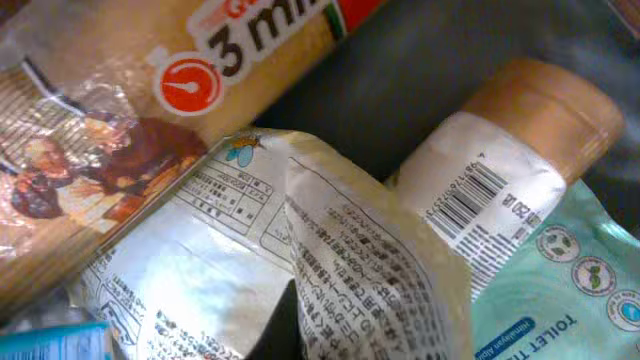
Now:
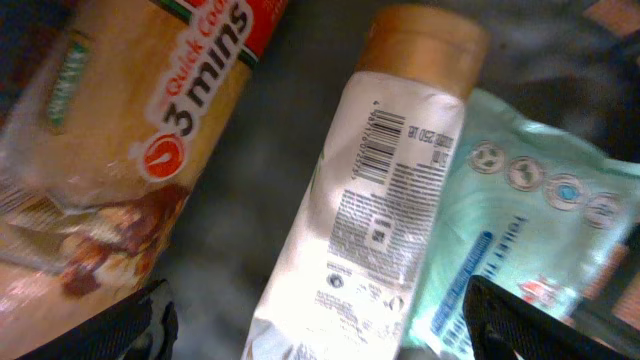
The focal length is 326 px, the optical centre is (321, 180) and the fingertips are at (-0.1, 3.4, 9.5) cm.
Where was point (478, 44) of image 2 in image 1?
[611, 133]
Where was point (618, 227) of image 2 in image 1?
out of view
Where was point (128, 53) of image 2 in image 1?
out of view
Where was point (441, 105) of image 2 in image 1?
[548, 185]
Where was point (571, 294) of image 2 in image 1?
out of view
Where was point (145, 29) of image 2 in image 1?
out of view
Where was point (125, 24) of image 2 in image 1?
out of view
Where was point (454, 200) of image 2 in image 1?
[505, 273]
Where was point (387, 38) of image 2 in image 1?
[520, 92]
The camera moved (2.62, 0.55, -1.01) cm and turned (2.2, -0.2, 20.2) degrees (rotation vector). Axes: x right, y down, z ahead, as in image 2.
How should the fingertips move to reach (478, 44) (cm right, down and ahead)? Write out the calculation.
Match in image 1: (611, 133)
Lens distortion: small
Without the rotation = (611, 133) rotated by (-2.2, 0.2, -20.2) degrees = (578, 49)
Parallax in x = 578 - 478 = 100 px
Pixels from centre = 578 - 321 = 257 px
Depth = (focal length * move right - pixels from centre * move ahead) / parallax = (326 * 2.62 - 257 * (-1.01)) / 100 = (854.12 - (-259.57)) / 100 = 1113.69 / 100 = 11.1 cm
Right of the camera = (x - centre x) * depth / focal length = (478 - 321) * 11.1 / 326 = 5.3 cm
Down from the camera = (y - centre y) * depth / focal length = (44 - 180) * 11.1 / 326 = -4.6 cm
Offset = (right, down, depth) - fingertips = (5.3, -4.6, 11.1) - (-0.1, 3.4, 9.5) = (5.4, -8.0, 1.6) cm
If I closed now, would that point be between the fingertips? no
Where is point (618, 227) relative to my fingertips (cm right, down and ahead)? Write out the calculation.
Match in image 1: out of view, so can't triangulate
Depth ≈ 12.1 cm
Right of the camera ≈ 11.2 cm
Down from the camera ≈ 1.8 cm
Offset = (right, down, depth) - fingertips = (11.2, 1.8, 12.1) - (-0.1, 3.4, 9.5) = (11.3, -1.6, 2.6) cm
If I closed now, would that point be between the fingertips? no
